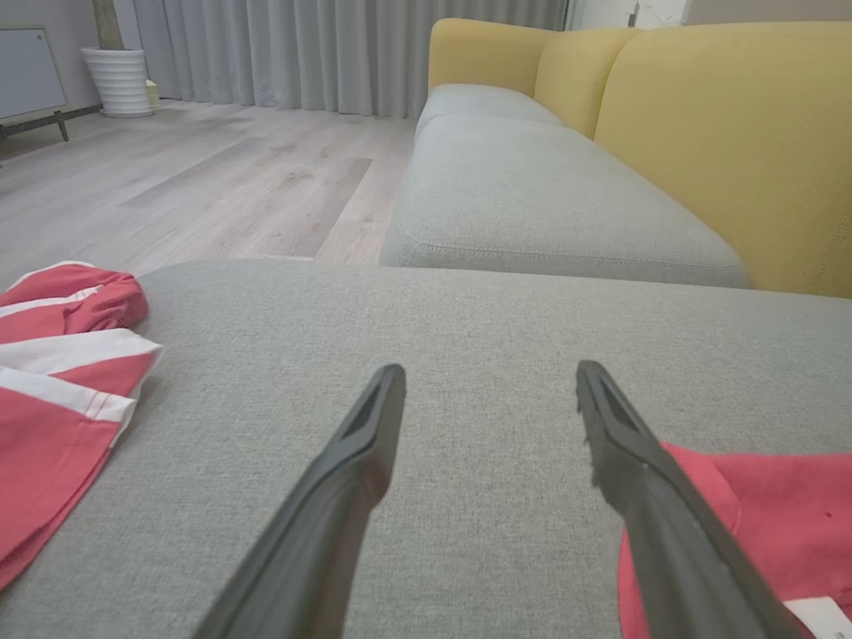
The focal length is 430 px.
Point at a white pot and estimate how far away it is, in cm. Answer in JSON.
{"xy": [121, 80], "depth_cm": 247.3}
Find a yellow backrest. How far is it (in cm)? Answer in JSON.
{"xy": [808, 133], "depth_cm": 61.8}
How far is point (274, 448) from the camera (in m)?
0.230
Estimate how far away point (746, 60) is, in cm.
77.4
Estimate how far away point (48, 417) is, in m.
0.207
